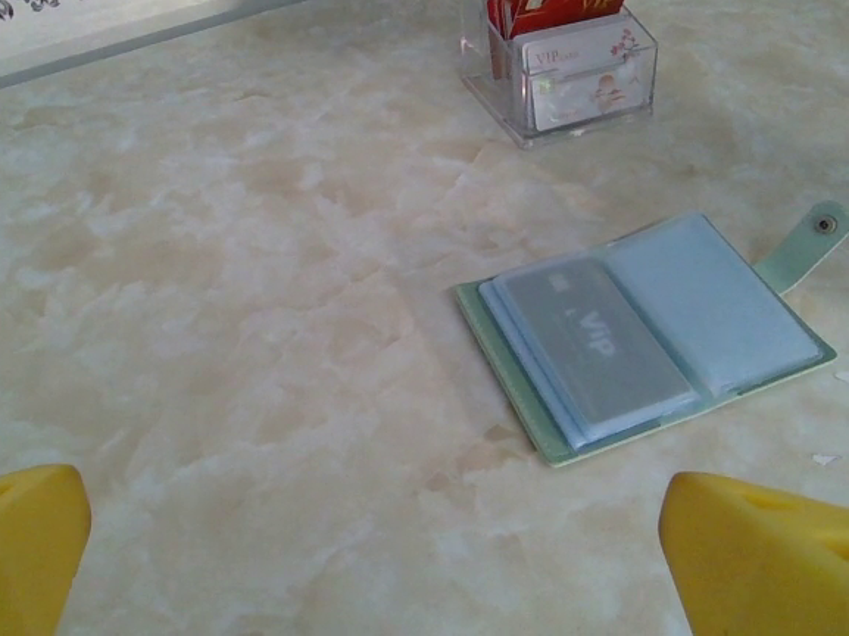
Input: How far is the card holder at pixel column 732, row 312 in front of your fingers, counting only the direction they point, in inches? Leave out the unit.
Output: 7.2
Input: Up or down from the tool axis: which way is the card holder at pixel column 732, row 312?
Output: down
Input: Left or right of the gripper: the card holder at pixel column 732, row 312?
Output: right
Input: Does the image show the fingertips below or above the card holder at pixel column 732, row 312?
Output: below
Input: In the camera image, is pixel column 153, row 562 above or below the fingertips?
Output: below
